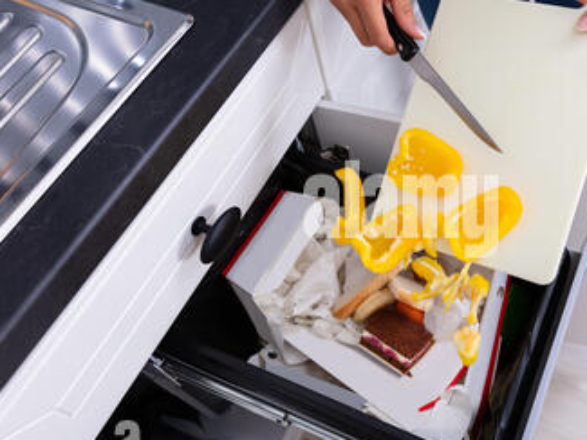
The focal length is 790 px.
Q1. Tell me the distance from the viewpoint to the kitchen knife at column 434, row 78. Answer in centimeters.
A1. It's about 82.8 cm away.

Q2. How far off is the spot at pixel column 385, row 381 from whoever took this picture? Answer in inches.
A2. 34.5 in, roughly.

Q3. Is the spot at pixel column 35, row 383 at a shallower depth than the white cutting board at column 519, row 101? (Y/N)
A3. Y

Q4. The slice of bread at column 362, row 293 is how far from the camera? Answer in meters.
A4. The camera is 0.898 m from the slice of bread at column 362, row 293.

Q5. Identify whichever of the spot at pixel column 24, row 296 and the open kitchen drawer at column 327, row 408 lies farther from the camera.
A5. The open kitchen drawer at column 327, row 408 is the more distant one.

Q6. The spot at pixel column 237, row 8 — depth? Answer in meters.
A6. About 0.795 m from the camera.

